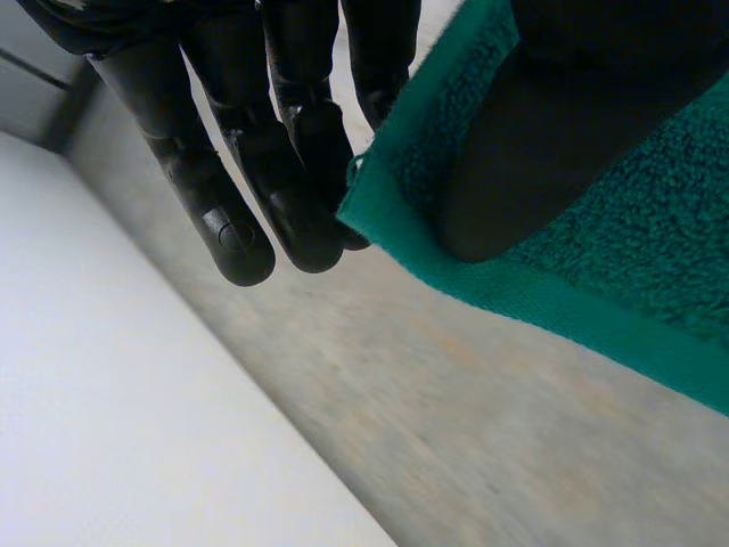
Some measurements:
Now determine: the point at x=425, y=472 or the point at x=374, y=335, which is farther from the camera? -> The point at x=374, y=335
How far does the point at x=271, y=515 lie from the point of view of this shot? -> 44 cm
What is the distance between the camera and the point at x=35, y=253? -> 64 cm
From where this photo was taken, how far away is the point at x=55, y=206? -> 85 cm
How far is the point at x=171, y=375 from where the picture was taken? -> 56 cm
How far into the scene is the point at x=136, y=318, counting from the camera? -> 64 cm
